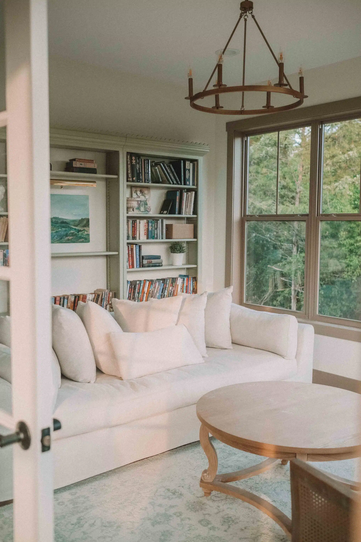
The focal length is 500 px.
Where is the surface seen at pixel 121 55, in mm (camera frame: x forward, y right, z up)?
(4527, -534, 1940)

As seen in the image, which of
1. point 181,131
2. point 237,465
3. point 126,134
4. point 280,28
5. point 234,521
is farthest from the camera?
point 181,131

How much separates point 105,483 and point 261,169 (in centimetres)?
375

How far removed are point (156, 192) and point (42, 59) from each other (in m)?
4.28

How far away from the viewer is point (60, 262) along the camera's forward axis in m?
4.79

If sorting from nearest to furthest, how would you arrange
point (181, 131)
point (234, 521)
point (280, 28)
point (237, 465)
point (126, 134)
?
point (234, 521) < point (237, 465) < point (280, 28) < point (126, 134) < point (181, 131)

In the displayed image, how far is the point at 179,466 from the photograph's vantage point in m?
2.98

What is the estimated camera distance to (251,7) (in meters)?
2.99

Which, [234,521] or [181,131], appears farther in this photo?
[181,131]

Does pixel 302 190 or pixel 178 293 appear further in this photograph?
pixel 302 190

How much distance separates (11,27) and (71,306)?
3.71m

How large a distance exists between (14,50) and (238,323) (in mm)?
3159

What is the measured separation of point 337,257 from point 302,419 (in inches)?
101

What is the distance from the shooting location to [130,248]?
504 cm

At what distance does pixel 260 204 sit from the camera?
5488 mm

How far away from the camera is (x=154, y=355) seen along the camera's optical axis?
331 centimetres

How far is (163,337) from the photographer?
134 inches

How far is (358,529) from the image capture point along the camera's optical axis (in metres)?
1.38

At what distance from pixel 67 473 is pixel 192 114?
164 inches

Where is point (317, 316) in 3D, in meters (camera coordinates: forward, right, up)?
(4.93, 1.34, -0.45)

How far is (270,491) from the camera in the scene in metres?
2.72

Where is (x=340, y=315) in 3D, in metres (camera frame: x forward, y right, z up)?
(4.76, 1.52, -0.43)
